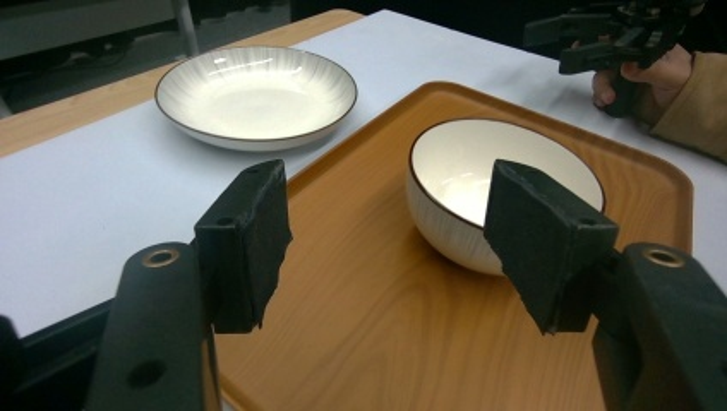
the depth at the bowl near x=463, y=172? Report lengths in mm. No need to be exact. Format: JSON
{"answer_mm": 272}
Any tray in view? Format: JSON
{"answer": true}
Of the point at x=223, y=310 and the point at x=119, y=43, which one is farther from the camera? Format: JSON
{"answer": "point at x=119, y=43"}
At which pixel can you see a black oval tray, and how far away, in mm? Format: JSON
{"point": null, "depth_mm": null}
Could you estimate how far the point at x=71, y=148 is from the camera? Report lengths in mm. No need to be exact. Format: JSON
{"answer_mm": 310}
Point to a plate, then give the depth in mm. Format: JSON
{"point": [256, 91], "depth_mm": 390}
